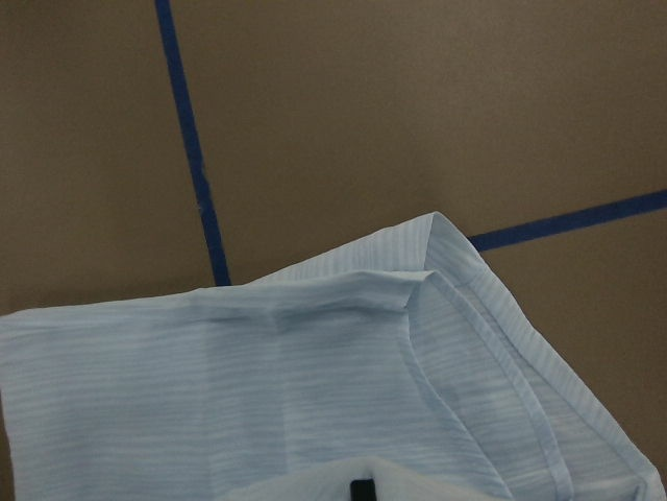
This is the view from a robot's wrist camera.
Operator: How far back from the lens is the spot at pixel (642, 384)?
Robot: 0.254m.
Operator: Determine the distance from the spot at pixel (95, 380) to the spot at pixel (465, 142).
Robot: 0.263m.
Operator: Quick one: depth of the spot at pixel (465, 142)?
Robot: 0.276m.
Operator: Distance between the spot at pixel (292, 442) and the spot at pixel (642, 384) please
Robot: 0.193m.
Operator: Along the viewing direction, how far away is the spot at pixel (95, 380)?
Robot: 0.295m.
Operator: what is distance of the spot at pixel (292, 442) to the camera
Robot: 0.277m.
